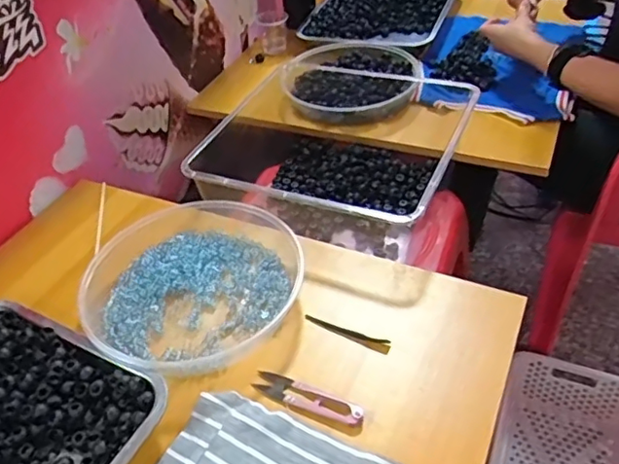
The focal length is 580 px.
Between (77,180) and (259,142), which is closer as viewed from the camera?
(77,180)

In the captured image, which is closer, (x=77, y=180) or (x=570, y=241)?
(x=77, y=180)

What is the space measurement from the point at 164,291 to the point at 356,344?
21.0 cm

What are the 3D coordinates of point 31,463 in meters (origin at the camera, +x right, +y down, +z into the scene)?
(-0.234, 0.195, 0.481)

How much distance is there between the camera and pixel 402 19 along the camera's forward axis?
1169mm

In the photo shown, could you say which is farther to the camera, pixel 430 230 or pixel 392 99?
pixel 392 99

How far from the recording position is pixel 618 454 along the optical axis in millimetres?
1015

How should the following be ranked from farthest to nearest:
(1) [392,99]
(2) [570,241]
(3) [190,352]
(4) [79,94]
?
(2) [570,241] → (1) [392,99] → (4) [79,94] → (3) [190,352]

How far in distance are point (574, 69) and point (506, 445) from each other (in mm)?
631

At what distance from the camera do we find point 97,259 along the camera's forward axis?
0.642m

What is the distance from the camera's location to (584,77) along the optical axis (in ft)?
2.706

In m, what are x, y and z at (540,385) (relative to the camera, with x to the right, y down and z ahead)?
(0.405, 0.270, 1.060)

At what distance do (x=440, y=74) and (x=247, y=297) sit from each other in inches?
22.92

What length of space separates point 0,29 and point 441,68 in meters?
0.681

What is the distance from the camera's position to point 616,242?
3.262 feet

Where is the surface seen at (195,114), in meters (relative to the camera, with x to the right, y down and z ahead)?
(-0.203, -0.209, 1.009)

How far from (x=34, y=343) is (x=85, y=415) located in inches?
3.64

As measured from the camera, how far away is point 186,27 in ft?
3.149

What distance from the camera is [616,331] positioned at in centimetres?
119.1

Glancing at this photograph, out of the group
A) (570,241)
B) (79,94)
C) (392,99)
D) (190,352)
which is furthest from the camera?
(570,241)

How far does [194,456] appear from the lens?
0.480m

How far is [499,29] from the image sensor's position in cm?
92.0

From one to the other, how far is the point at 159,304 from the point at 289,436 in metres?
0.203
